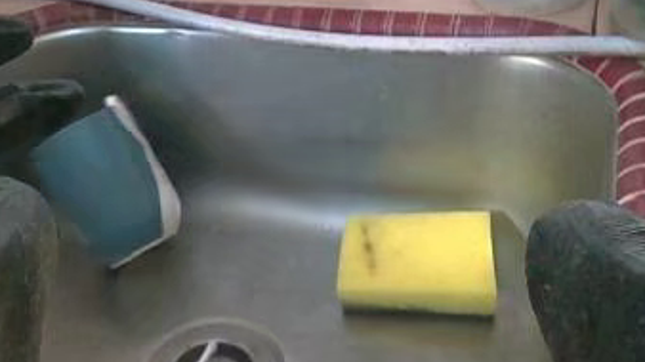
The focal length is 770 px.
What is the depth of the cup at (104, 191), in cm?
48.7
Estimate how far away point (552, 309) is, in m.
0.09
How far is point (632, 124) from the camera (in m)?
0.35
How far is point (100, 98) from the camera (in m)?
0.56
